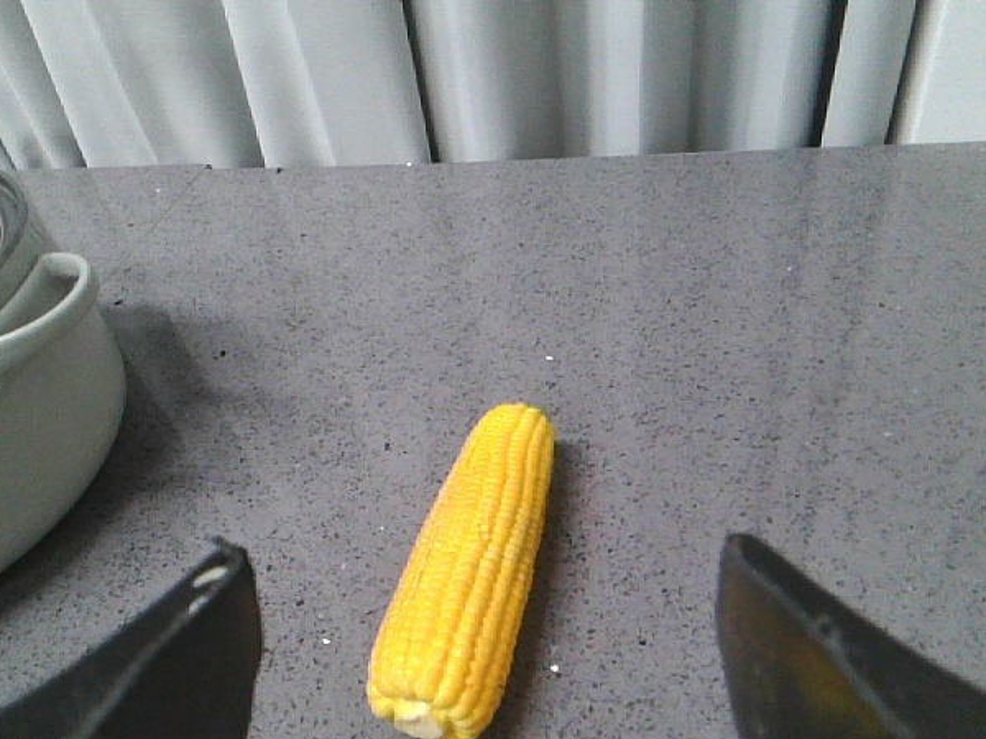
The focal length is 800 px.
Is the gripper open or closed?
The gripper is open.

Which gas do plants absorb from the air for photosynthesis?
Plants absorb carbon dioxide from the air for photosynthesis.

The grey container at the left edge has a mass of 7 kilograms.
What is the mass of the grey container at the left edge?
The grey container has a mass of 7 kilograms.

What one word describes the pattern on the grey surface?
Speckled

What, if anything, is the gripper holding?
Nothing at all

